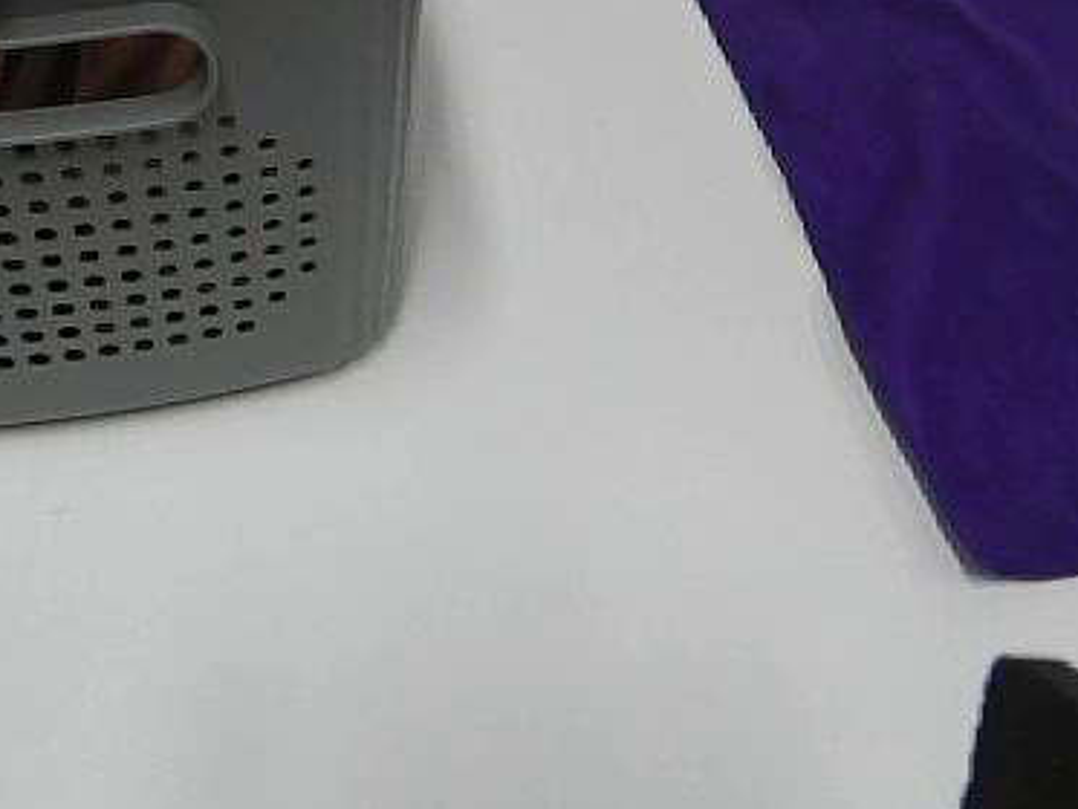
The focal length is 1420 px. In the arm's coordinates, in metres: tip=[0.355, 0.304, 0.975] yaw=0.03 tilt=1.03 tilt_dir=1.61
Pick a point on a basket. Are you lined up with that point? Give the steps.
Basket: at (30, 249)
Spot straight below the gripper: below the picture
Gap right in the picture: about -0.097 m
Gap up in the picture: about 0.217 m
Picture right, in the arm's axes = (cos(yaw), sin(yaw)) = (cos(0.03), sin(0.03)) = (1.000, 0.030)
Picture up, in the arm's axes = (-sin(yaw), cos(yaw)) = (-0.030, 1.000)
Move = gap right * picture right + gap up * picture up = -0.097 * (1.000, 0.030) + 0.217 * (-0.030, 1.000) = (-0.104, 0.214) m
Target = tip + move = (0.355, 0.304) + (-0.104, 0.214) = (0.251, 0.518) m
Distance to move = sqrt((-0.104)^2 + 0.214^2) = 0.238 m
Lined up (within 0.02 m)? 0.238 >= 0.02, so no
